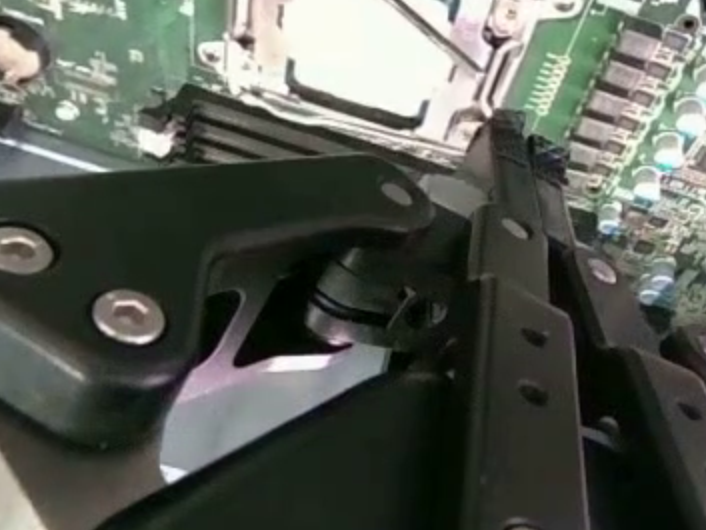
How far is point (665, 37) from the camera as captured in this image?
197mm

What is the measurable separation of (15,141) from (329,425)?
0.257 m

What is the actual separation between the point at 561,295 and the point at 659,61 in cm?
11.5

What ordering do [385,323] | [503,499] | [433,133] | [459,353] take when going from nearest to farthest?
1. [503,499]
2. [459,353]
3. [385,323]
4. [433,133]

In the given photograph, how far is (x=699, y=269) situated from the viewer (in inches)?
10.25

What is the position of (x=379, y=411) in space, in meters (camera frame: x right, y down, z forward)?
(0.003, 0.015, 0.081)

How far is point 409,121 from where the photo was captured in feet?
0.776

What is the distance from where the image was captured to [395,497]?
0.238ft

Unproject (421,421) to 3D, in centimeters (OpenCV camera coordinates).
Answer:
(0.7, 1.6, 8.2)

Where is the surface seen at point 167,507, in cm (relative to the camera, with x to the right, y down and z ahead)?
(-1.4, 1.9, 6.4)

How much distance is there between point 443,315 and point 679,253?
18.2 centimetres

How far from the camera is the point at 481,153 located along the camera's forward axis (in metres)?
0.146

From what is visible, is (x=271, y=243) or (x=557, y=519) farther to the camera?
(x=271, y=243)

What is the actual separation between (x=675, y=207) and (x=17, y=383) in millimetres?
215

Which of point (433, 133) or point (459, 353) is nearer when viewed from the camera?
point (459, 353)

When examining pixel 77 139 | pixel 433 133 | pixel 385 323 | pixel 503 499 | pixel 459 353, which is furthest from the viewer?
pixel 77 139

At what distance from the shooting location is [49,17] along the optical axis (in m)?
0.255

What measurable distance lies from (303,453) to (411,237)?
43 millimetres

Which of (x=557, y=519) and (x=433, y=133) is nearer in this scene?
(x=557, y=519)

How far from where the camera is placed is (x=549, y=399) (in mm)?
80

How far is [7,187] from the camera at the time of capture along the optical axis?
83mm

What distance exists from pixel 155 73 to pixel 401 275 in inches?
7.02

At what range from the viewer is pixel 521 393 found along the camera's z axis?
8.0 cm
